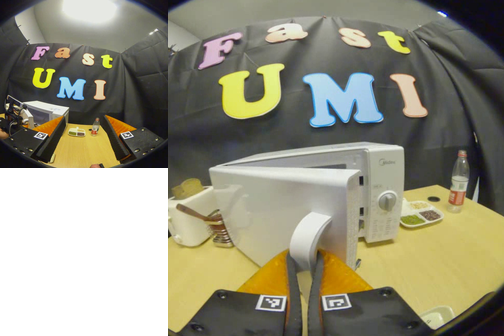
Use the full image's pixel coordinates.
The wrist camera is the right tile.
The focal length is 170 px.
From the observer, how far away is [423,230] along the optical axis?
427mm

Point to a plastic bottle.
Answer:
[458, 183]

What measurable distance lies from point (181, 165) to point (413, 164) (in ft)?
4.131

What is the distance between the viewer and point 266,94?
67.8 cm

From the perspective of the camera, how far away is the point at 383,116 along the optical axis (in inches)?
31.55

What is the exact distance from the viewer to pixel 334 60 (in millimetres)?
735

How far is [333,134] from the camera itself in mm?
767

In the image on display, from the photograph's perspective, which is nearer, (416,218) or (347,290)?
(347,290)

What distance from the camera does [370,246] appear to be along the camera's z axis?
0.387 m

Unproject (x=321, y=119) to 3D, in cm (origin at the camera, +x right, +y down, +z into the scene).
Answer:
(-6.1, -25.5, 74.3)

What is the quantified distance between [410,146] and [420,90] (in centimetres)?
42.3

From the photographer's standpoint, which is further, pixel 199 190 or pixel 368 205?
pixel 199 190

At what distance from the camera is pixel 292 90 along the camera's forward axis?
707mm

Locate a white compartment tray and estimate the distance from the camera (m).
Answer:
(421, 214), 0.506 m

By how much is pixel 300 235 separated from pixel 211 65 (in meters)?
1.142

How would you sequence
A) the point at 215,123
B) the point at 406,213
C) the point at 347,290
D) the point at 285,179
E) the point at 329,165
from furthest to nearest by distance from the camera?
the point at 215,123 > the point at 406,213 > the point at 329,165 > the point at 285,179 > the point at 347,290

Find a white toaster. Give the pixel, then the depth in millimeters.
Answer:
[186, 224], 316 millimeters

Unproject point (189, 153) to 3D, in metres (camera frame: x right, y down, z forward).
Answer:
(-0.739, -0.096, 0.605)

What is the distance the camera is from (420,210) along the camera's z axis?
1.745 ft

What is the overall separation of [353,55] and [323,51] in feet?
0.565

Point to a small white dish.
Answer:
[438, 315]

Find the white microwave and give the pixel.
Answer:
(380, 193)
